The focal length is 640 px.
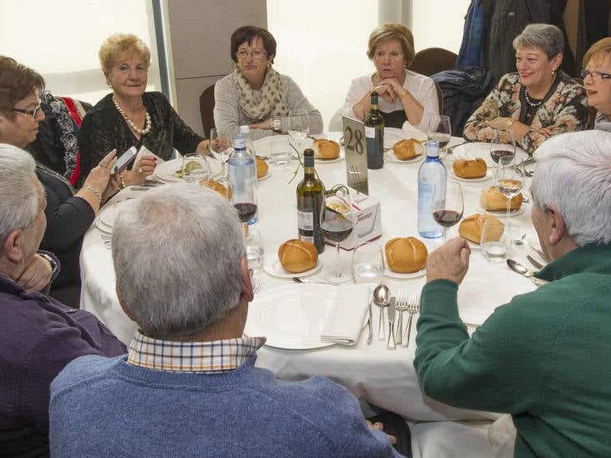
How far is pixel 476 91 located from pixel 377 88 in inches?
35.2

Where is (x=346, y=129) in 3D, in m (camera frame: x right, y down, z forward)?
(0.15, -0.36, 2.27)

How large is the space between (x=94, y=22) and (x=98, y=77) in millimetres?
348

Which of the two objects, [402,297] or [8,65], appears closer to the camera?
[402,297]

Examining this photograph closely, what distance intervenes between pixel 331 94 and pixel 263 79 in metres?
1.31

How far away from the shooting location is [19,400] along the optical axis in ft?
4.30

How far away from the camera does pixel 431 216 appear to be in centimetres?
200

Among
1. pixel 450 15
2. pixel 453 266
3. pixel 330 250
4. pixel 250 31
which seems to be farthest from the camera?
pixel 450 15

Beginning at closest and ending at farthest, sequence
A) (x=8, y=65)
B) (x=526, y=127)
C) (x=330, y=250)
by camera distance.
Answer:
(x=330, y=250) < (x=8, y=65) < (x=526, y=127)

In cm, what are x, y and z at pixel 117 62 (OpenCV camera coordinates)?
(-87, -78, 301)

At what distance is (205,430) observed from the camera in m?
0.94

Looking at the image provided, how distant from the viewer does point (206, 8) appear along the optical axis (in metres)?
3.83

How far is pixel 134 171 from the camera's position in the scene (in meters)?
2.50

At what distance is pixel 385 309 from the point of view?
163 cm

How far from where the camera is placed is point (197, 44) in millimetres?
3900

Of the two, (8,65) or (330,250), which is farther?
(8,65)

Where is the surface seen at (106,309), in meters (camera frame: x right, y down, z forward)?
(-0.55, 0.22, 1.85)

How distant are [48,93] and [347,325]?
2.12 m

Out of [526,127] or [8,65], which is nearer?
[8,65]

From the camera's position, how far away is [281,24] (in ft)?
14.6

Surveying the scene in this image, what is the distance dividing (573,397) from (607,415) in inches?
2.4

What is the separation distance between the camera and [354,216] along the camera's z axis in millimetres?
1880

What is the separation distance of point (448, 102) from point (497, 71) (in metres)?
0.46
